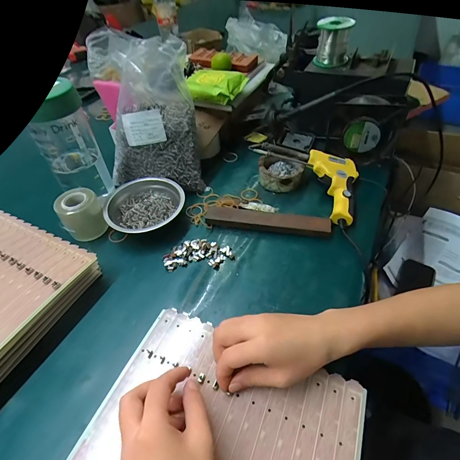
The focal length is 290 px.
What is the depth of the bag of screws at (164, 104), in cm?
49.8
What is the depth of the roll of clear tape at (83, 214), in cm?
45.5
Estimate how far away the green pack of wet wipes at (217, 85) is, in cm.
57.9
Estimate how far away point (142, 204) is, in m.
0.468
